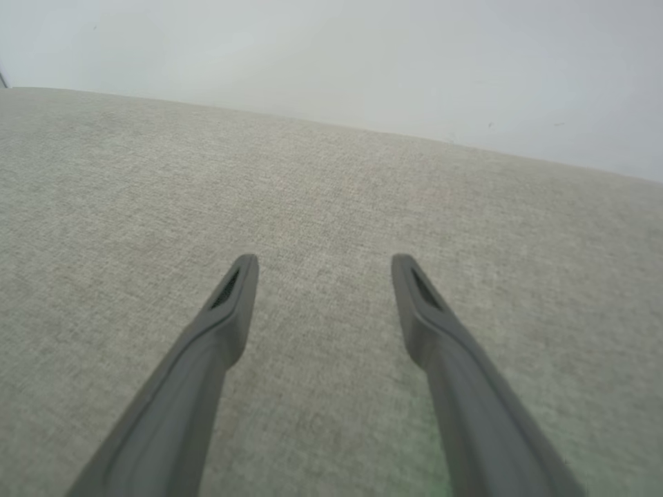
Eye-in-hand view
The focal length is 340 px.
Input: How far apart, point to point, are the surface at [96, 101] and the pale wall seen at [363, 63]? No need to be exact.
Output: Somewhere around 30 cm.
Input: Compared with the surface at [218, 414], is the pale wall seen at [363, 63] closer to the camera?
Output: no
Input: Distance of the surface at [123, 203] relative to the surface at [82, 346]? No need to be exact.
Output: About 9 cm, straight-line.
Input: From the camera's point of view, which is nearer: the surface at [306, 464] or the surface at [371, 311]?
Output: The closer one is the surface at [306, 464].
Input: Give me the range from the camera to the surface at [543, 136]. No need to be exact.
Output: It's 39 cm away.
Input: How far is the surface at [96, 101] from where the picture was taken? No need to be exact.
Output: Looks like 33 cm.
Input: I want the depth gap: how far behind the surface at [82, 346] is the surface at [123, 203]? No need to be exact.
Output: The surface at [123, 203] is farther by 6 cm.
